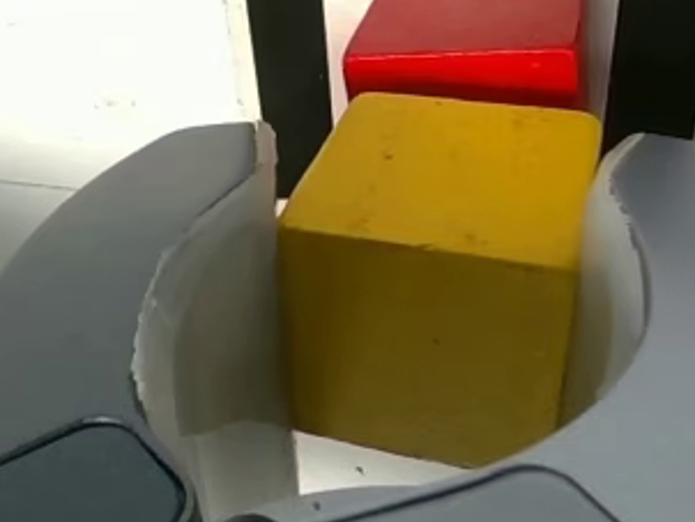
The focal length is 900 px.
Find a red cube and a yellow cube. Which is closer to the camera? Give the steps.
Red cube: pixel (472, 31), depth ≈ 15.9 cm
Yellow cube: pixel (438, 267), depth ≈ 11.3 cm
Comparison: 11.3 < 15.9
Answer: yellow cube
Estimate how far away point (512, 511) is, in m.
0.061
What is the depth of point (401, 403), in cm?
12.4
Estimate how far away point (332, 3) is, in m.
0.198
